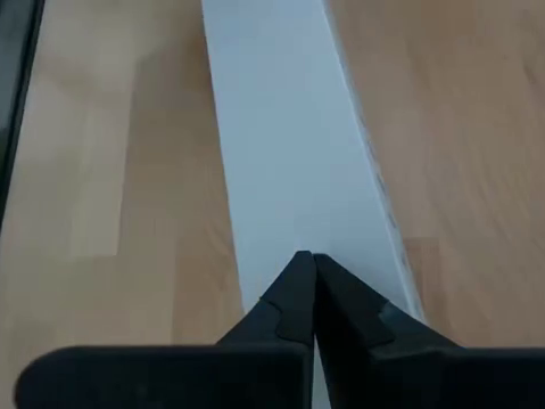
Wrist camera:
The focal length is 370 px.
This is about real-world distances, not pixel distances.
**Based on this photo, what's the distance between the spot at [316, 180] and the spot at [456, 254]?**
Estimated: 8.5 cm.

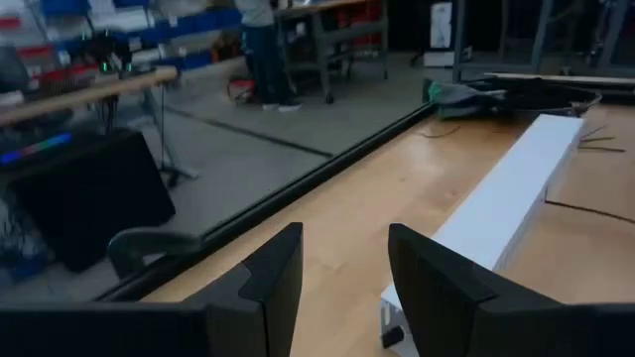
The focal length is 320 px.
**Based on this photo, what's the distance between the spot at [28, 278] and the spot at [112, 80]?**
Estimated: 121.8 cm.

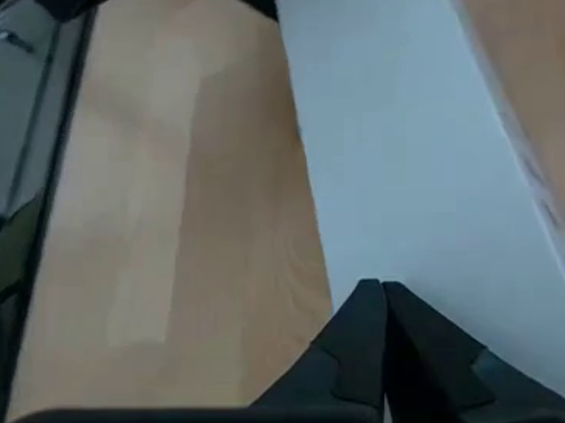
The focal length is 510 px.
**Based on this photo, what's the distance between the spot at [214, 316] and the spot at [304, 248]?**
Estimated: 4.7 cm.

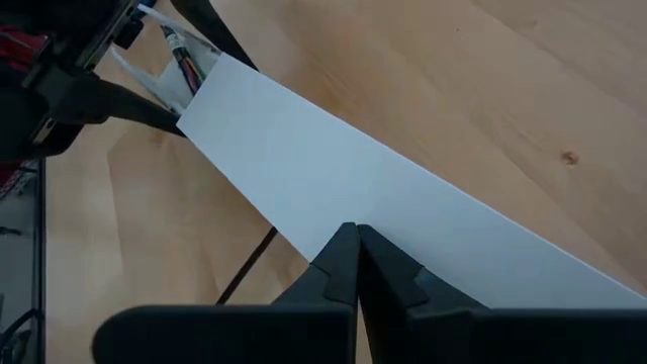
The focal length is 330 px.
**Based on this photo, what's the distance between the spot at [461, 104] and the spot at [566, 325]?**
Estimated: 13.9 cm.

